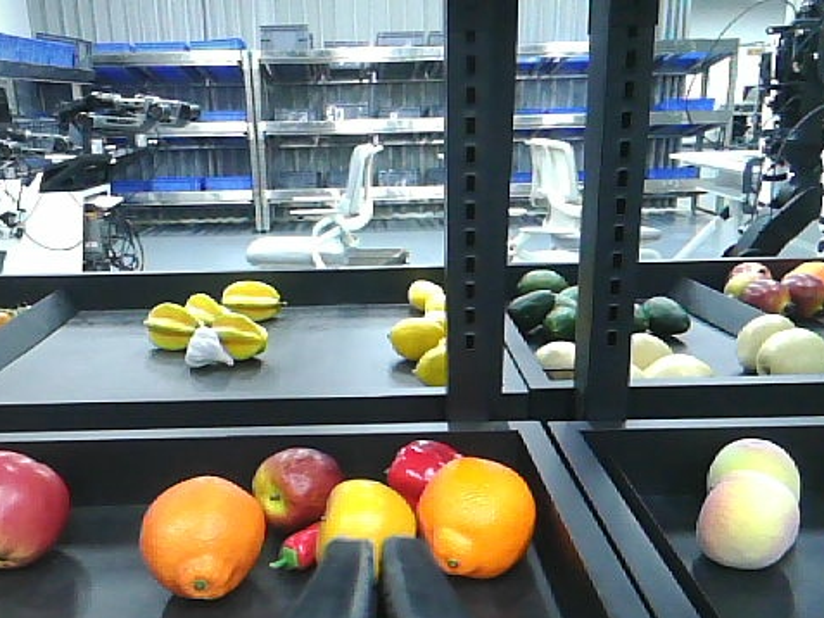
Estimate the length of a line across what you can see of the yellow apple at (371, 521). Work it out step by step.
Actual span: about 7.1 cm
Opposite edges: (324, 517), (415, 525)
Apparent span = sqrt((415 - 324)^2 + (525 - 517)^2) = 91 px
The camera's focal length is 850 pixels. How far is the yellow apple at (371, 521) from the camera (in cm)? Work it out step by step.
Depth = focal length * actual span / apparent span = 850 * 7.1 / 91 = 66.3 cm
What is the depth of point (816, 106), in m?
2.278
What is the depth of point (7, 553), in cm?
68.8
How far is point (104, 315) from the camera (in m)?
1.561
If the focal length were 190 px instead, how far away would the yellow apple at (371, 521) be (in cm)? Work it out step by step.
Depth = focal length * actual span / apparent span = 190 * 7.1 / 91 = 14.8 cm
